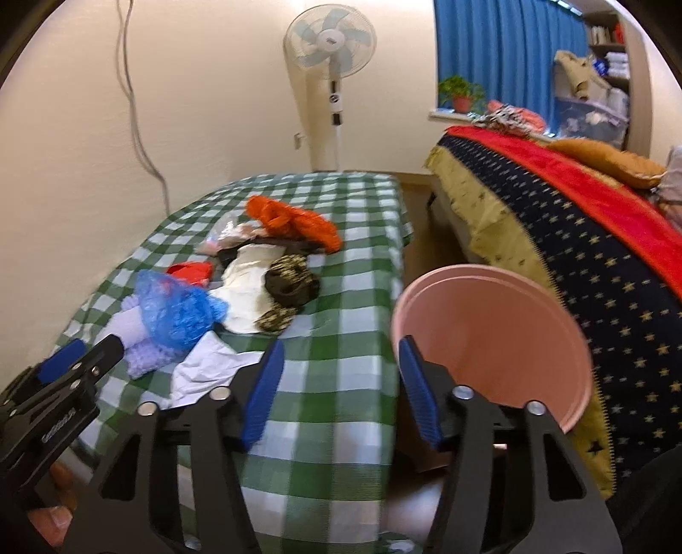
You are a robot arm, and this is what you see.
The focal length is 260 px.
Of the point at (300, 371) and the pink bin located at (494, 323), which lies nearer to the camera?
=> the point at (300, 371)
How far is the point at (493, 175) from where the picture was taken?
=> 48.8cm
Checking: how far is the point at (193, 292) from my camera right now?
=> 23.1cm
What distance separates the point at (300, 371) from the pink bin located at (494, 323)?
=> 29.6cm
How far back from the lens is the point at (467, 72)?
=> 144.1cm
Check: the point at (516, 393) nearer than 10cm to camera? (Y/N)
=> N
